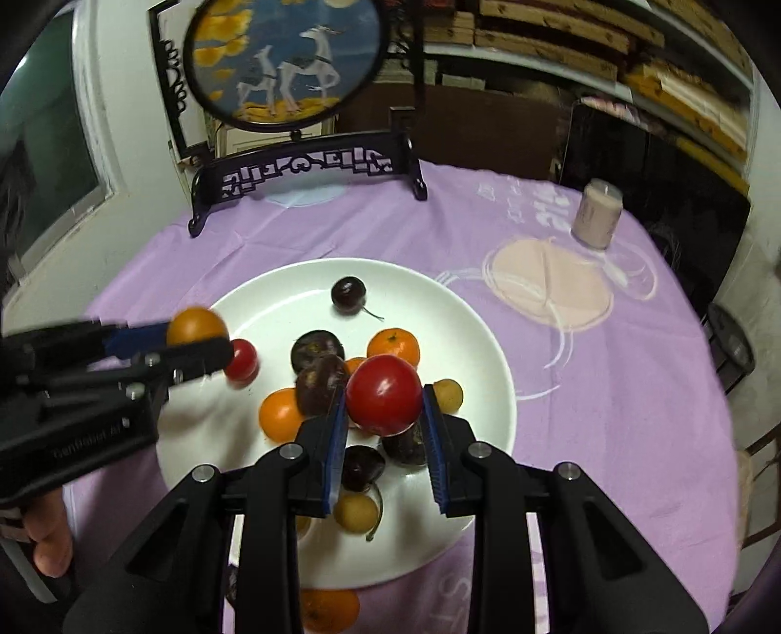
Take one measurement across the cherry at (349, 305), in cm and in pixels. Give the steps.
Real span ≈ 2.6 cm
Edge pixels: (339, 311), (365, 297)
Span in pixels = √((365 - 339)² + (311 - 297)²) = 30 px
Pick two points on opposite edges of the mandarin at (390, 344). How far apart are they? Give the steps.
Real span ≈ 3.6 cm
Edge pixels: (371, 339), (420, 352)
Span in pixels = √((420 - 371)² + (352 - 339)²) = 51 px
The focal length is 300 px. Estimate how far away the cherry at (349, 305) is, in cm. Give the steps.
Distance from the camera = focal length · real span / span in pixels = 300 · 2.6 / 30 = 26.0 cm
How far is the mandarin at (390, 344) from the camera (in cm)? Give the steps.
Distance from the camera = focal length · real span / span in pixels = 300 · 3.6 / 51 = 21.2 cm
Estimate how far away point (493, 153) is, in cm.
90.9
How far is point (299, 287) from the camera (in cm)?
26.6
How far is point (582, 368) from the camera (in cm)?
22.2
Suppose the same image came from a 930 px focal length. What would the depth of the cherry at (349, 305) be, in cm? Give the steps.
Distance from the camera = focal length · real span / span in pixels = 930 · 2.6 / 30 = 80.6 cm
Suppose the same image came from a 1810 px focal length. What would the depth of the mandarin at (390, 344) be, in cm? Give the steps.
Distance from the camera = focal length · real span / span in pixels = 1810 · 3.6 / 51 = 127.8 cm
